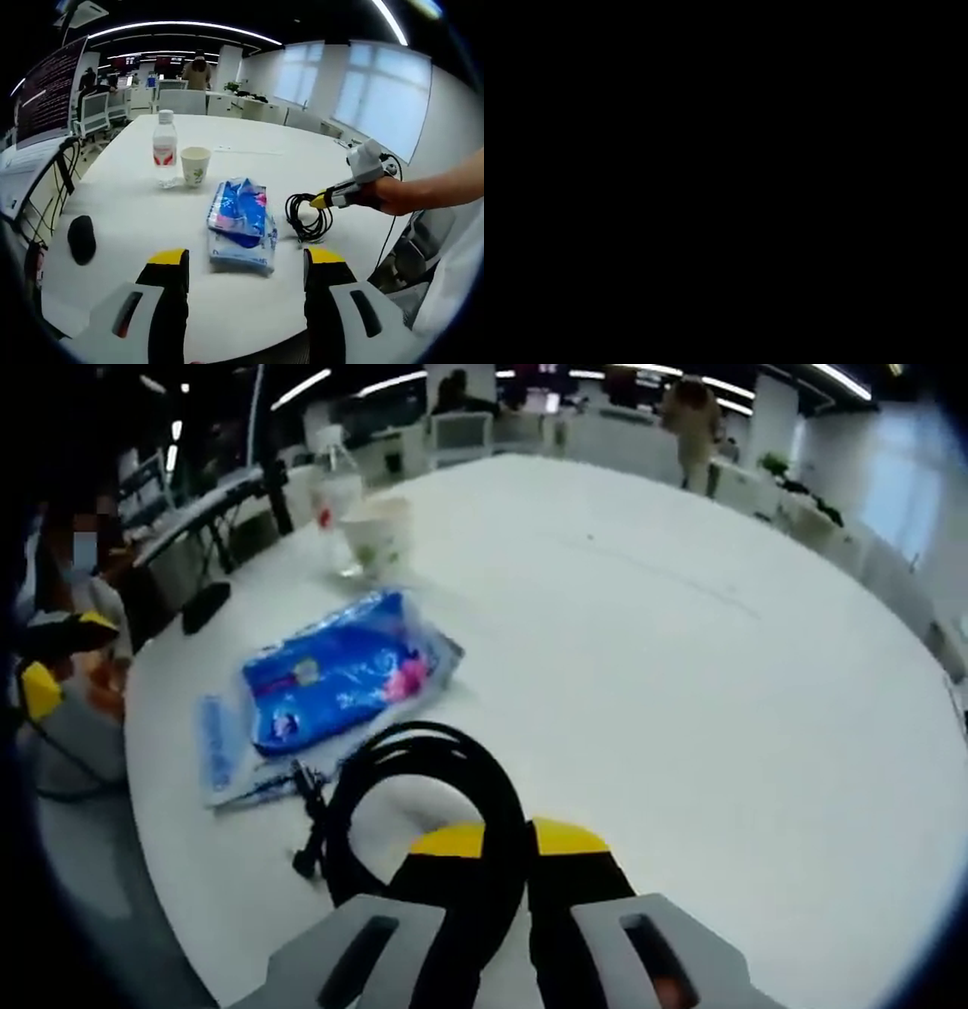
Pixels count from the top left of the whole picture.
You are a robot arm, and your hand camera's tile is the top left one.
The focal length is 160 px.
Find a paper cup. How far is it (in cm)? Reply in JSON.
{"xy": [196, 165], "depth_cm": 33.1}
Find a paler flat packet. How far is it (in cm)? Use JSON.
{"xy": [241, 254], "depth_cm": 23.4}
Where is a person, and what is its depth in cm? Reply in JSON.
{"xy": [198, 73], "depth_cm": 209.3}
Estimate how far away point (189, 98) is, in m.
1.260
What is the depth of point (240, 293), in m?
0.190
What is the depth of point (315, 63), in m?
2.591
